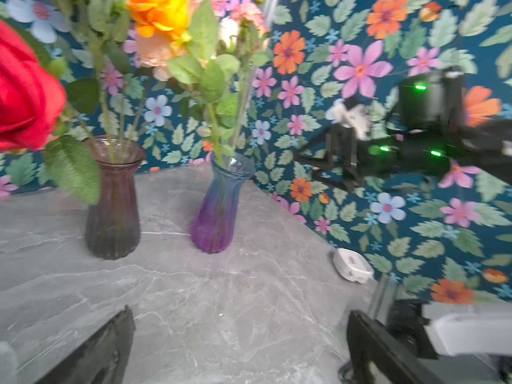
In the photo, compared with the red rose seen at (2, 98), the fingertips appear lower.
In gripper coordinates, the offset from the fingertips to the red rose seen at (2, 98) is 119 millimetres to the left, 80 millimetres up and 55 millimetres forward.
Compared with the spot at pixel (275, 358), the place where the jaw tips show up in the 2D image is higher.
